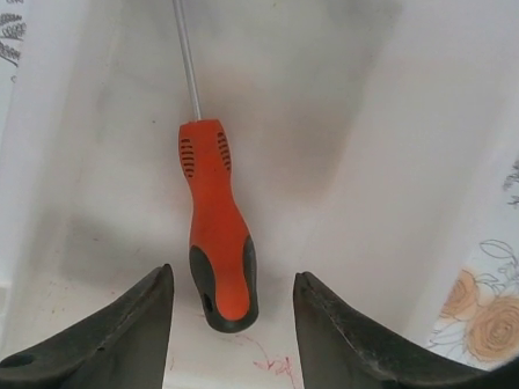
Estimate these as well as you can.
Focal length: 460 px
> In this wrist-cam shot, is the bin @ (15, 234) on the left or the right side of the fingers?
Looks like left.
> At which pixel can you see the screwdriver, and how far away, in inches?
(218, 234), 6.4 in
